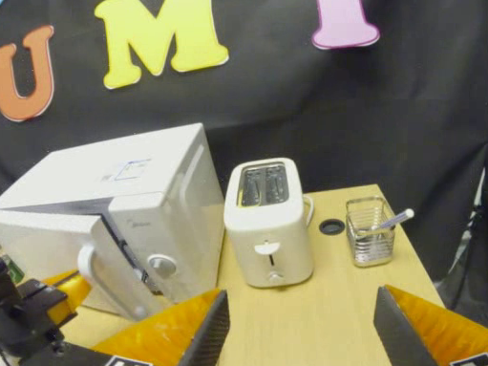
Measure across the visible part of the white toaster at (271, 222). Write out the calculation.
Actual size ≈ 12.1 cm
Edges: (226, 229), (307, 217)
Size in the image = sqrt((307 - 226)^2 + (229 - 217)^2) = 82 px
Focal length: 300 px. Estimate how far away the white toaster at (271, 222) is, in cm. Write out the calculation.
Distance = focal length * actual size / size in the image = 300 * 12.1 / 82 = 44.3 cm
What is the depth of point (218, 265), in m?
0.546
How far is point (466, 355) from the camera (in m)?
0.073
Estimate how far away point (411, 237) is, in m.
0.986
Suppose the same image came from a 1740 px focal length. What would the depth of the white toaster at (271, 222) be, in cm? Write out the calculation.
Distance = focal length * actual size / size in the image = 1740 * 12.1 / 82 = 256.8 cm
